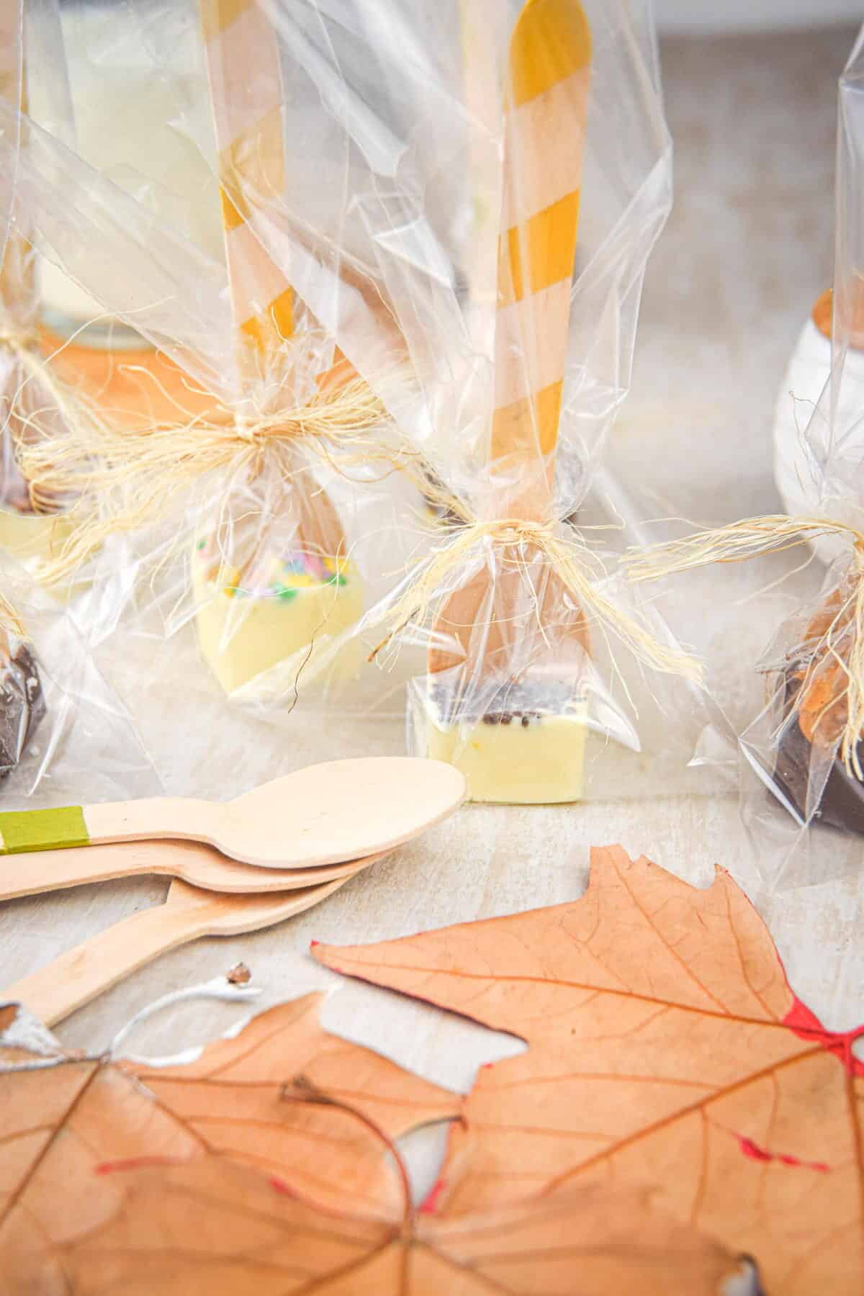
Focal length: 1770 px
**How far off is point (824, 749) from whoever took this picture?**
Roughly 30.7 cm

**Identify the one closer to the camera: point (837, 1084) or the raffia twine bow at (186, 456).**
Point (837, 1084)

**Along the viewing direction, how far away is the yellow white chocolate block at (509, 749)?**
Roughly 32.6 cm

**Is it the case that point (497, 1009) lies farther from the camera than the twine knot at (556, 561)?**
No

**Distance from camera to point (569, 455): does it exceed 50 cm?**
No

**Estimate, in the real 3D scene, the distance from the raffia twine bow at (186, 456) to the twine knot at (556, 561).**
Roughly 8.2 cm

